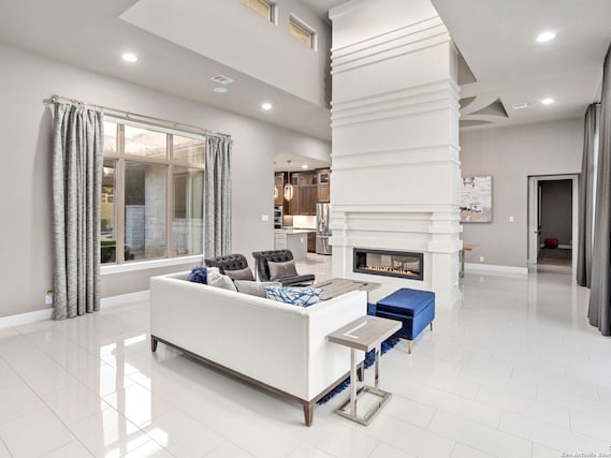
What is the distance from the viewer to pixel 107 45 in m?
4.18

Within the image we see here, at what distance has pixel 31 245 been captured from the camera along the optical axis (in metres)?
4.44

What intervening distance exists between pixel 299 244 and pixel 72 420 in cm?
836

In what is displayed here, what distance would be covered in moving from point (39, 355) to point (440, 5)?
5.20 metres

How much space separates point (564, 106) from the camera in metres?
6.47

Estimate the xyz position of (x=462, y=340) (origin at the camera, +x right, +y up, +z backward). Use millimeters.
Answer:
(1717, -1221, -3853)

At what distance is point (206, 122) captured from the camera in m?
6.44

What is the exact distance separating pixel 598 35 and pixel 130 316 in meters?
6.49

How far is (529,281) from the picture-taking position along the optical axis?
7.10 m

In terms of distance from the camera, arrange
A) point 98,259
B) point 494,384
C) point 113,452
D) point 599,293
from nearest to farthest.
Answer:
1. point 113,452
2. point 494,384
3. point 599,293
4. point 98,259

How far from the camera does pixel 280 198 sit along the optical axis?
42.9ft

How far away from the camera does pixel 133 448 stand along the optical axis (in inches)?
82.0

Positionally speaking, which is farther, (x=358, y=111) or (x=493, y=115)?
(x=493, y=115)

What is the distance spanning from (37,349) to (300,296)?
2896 mm

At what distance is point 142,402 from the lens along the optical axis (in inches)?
102

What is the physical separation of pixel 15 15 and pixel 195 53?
5.72ft

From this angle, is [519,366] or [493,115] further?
[493,115]

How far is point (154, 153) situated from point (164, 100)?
2.93 feet

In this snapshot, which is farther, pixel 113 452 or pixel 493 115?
pixel 493 115

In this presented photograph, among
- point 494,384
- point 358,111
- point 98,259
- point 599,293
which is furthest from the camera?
point 358,111

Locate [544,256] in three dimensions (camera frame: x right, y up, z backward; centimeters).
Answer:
(743, -86, -1088)

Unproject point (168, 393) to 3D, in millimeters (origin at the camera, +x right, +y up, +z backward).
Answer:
(-1054, -1260, -2725)

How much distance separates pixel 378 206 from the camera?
566cm
